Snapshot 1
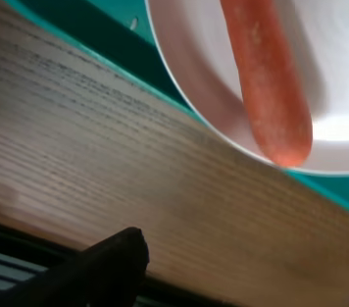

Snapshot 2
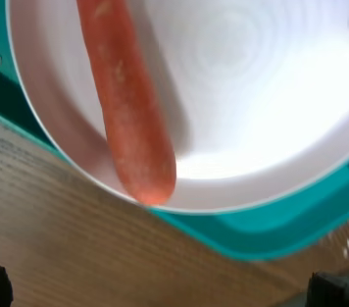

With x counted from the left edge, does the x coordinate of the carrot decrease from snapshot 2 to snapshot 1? No
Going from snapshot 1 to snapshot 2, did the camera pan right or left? Right
